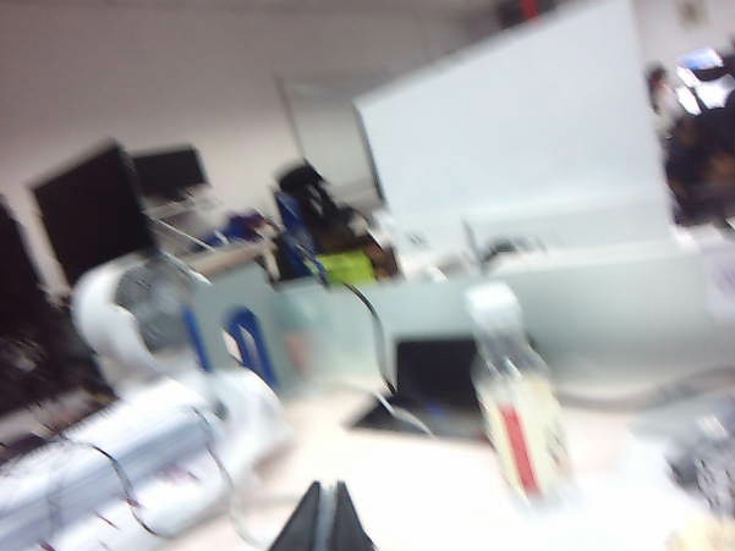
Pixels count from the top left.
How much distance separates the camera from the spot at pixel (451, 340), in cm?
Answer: 76.1
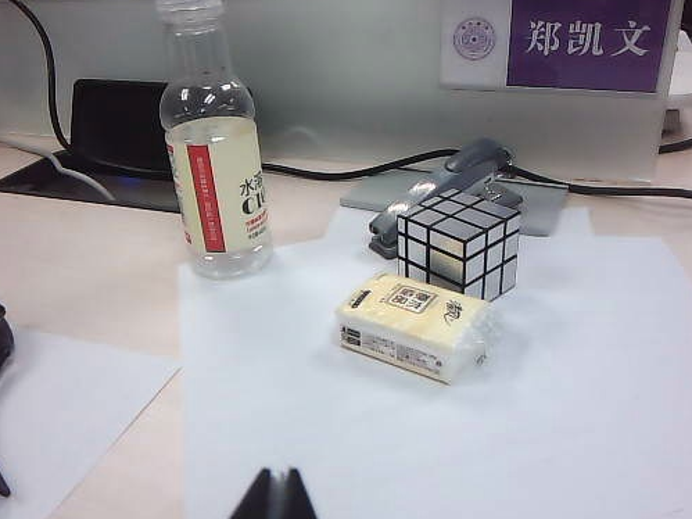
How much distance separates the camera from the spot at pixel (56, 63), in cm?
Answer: 71.9
